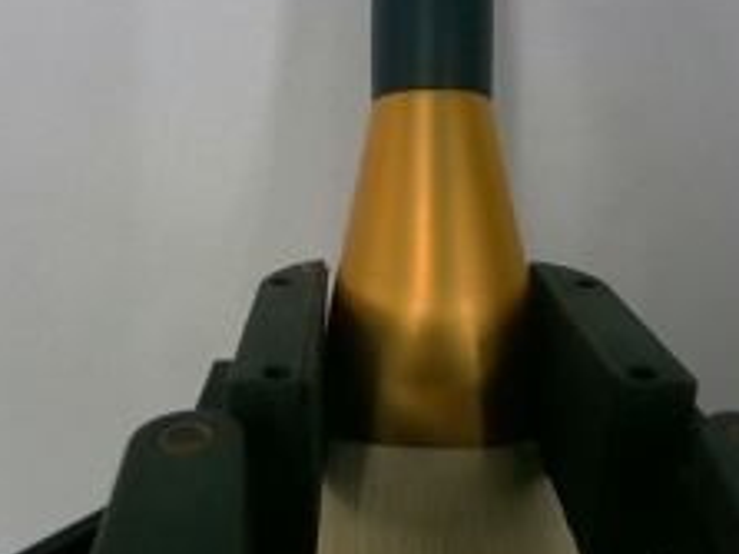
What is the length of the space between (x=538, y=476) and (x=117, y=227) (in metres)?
0.096

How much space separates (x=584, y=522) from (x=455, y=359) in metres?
0.021

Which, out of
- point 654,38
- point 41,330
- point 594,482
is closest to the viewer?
point 594,482

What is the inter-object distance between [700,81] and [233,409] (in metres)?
0.103

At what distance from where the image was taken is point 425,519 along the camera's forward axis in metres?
0.074

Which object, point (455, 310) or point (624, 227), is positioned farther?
point (624, 227)

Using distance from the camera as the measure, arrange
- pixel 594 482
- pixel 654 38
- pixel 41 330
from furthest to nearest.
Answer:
pixel 41 330, pixel 654 38, pixel 594 482

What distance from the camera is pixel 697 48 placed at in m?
0.125

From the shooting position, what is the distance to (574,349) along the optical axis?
76 mm

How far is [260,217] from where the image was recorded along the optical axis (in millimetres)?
138

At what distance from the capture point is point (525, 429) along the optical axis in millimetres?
81

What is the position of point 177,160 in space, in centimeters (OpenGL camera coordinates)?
(-3.7, 2.2, -13.7)

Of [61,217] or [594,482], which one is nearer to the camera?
[594,482]

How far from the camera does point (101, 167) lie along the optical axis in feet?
0.453

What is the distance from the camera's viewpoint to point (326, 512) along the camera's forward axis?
78 mm

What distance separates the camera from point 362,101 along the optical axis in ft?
0.431

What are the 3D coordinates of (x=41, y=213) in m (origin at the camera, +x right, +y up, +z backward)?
(-0.065, 0.012, -0.141)

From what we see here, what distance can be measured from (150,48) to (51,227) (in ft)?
0.133

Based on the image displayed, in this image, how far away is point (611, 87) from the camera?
128mm

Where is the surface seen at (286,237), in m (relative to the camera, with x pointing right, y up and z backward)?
(-0.016, 0.008, -0.139)

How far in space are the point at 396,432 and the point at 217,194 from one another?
76 millimetres

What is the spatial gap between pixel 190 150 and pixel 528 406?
0.084 metres

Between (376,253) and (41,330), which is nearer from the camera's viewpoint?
(376,253)
